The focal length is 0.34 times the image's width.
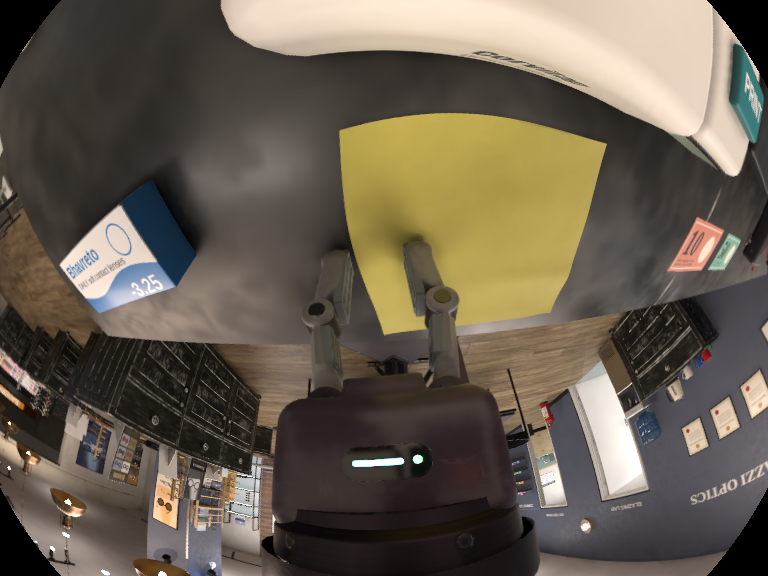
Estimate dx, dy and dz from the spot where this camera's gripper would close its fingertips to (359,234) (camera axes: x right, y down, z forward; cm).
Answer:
(-0.8, -1.7, -0.3)

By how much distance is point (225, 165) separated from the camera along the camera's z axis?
0.087m

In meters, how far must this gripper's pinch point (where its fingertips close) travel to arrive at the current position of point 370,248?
0.013

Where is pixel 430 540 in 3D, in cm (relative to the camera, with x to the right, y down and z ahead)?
(0.7, 4.0, 2.7)

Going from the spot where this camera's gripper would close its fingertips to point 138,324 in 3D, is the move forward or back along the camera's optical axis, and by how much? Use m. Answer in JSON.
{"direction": "forward", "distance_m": 0.037}

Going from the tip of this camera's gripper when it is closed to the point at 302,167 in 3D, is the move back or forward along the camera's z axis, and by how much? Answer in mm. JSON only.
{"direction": "back", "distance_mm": 26}

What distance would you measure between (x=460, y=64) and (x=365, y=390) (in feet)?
0.366

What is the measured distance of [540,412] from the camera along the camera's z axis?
4.182 meters

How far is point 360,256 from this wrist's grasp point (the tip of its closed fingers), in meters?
0.014

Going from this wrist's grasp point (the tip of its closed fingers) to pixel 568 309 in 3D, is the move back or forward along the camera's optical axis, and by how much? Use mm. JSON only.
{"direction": "forward", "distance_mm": 55}

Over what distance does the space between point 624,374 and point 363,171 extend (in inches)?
132.88

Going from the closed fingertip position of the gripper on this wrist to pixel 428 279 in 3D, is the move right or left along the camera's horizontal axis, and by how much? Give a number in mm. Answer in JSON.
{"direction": "right", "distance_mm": 20}

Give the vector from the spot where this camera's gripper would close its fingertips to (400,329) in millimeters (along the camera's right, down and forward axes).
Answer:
(14, 35, 51)

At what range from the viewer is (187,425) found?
1.213 metres

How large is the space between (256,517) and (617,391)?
7.946m

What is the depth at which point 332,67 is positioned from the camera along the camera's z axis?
67 mm

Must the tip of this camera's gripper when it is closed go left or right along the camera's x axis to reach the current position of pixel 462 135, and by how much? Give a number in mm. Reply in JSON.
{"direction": "right", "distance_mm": 33}

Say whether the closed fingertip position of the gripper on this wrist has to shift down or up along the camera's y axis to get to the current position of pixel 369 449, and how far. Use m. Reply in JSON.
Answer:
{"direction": "down", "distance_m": 0.041}

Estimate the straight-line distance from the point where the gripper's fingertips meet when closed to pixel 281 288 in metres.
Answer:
0.059

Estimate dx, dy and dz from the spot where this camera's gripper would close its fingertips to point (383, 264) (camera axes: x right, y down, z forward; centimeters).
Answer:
(0.2, -0.5, 1.2)
